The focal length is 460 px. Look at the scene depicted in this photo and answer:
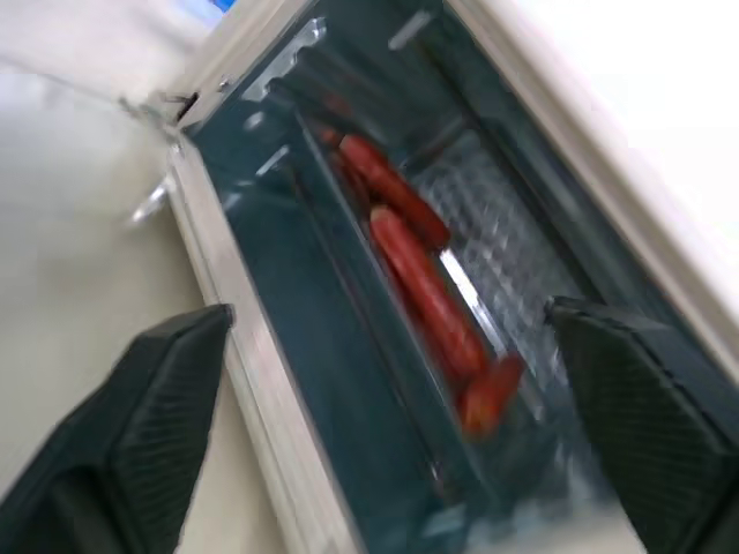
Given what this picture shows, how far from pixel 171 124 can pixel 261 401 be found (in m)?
0.155

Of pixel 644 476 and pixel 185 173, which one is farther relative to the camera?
pixel 185 173

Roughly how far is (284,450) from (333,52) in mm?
204

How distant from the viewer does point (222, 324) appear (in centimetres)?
9.2

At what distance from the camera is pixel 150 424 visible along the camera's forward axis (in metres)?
0.062

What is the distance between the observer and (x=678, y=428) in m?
0.061

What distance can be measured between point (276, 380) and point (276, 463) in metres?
0.034

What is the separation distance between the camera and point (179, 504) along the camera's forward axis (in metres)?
0.070

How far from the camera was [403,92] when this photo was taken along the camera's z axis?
0.289 metres

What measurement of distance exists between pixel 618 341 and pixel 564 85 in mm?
99

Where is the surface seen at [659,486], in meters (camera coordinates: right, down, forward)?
(0.043, 0.031, 0.065)

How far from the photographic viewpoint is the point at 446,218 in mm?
341

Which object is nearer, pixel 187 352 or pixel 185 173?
pixel 187 352

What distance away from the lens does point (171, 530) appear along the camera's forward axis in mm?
68

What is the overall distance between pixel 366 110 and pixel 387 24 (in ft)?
0.194

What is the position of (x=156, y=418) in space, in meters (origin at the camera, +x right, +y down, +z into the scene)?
(-0.029, 0.020, 0.064)

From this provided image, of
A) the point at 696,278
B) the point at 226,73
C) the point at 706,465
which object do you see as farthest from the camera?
the point at 226,73

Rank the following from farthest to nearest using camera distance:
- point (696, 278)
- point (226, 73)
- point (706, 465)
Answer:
point (226, 73) → point (696, 278) → point (706, 465)

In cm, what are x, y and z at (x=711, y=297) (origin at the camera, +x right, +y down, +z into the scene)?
(9.2, 0.5, 11.8)

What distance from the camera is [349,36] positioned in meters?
0.242

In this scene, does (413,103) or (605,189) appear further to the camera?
(413,103)

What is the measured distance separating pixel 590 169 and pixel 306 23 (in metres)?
0.165

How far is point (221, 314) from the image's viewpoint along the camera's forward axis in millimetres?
92
